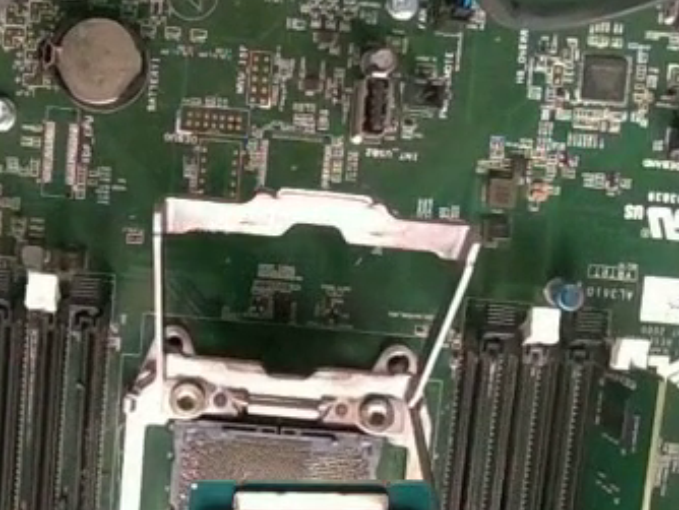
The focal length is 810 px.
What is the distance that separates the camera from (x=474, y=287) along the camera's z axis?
8.18 inches

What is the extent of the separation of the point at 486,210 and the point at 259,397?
0.242 ft

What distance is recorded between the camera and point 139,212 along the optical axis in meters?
0.197

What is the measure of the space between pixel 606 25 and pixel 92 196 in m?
0.135

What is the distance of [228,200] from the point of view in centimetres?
19.8

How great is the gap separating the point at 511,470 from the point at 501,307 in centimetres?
4.2

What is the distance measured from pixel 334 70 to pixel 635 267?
91mm

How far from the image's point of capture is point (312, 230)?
0.202 metres

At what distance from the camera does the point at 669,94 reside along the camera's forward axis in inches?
8.25

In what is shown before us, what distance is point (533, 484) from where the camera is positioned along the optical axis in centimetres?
20.8

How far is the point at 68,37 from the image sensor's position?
0.186 meters

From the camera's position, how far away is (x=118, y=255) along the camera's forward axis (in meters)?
0.197

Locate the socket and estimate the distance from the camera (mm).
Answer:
(273, 448), 198 mm

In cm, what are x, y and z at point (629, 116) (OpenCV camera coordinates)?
(7.2, -3.5, 20.9)

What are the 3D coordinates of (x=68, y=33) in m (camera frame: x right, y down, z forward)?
(-0.064, -0.053, 0.186)
